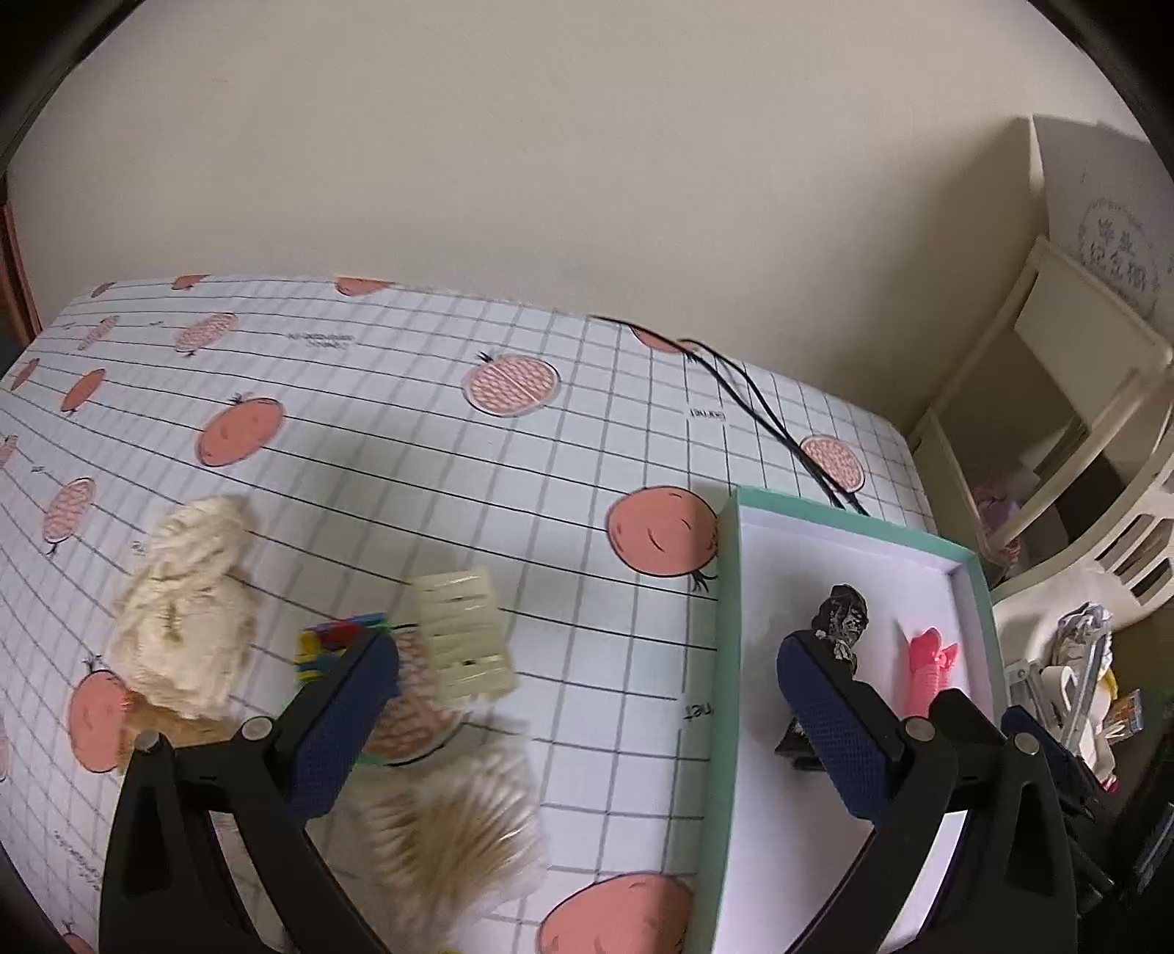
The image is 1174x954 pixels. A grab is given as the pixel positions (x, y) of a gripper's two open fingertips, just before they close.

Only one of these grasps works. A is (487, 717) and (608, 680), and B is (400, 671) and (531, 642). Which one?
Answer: B

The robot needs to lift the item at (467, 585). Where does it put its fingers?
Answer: [[404, 667], [525, 641]]

